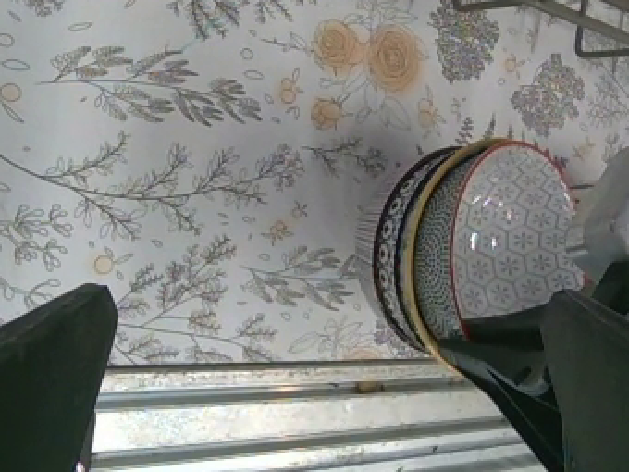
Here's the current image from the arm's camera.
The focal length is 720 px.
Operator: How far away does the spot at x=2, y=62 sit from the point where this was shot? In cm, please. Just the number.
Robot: 31.5
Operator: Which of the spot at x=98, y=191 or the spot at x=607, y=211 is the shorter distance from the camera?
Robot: spot at x=607, y=211
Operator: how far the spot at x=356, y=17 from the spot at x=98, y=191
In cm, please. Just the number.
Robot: 17.5
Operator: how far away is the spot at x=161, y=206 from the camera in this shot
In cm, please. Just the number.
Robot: 36.2
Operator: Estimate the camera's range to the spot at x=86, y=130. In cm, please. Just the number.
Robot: 33.8
